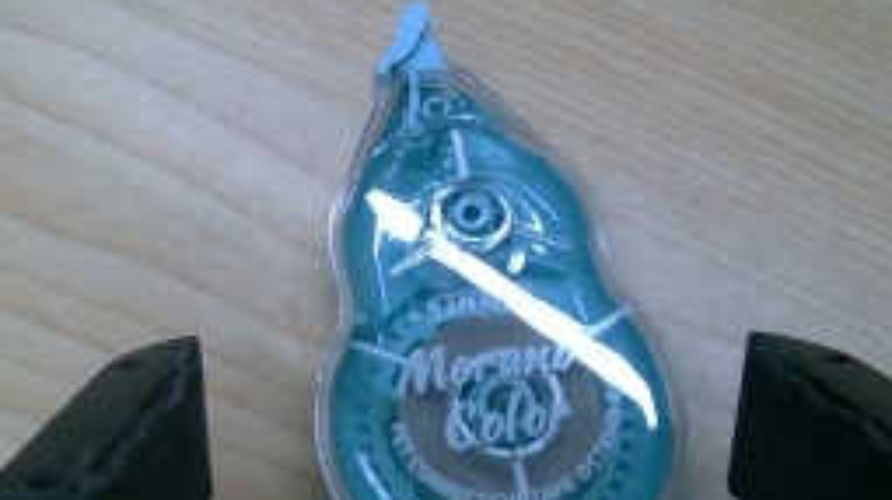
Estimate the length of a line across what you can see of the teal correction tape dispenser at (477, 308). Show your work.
Actual size ~ 4.6 cm
Edge pixels: (318, 390), (598, 247)
Apparent size = sqrt((598 - 318)**2 + (390 - 247)**2) = 314 px
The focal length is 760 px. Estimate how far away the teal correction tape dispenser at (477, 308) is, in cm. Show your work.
Distance = focal length * actual size / apparent size = 760 * 4.6 / 314 = 11.1 cm
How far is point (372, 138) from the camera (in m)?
0.118
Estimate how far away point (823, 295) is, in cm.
12.6
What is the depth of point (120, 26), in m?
0.138
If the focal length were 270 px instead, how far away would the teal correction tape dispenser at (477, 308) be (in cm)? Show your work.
Distance = focal length * actual size / apparent size = 270 * 4.6 / 314 = 4.0 cm
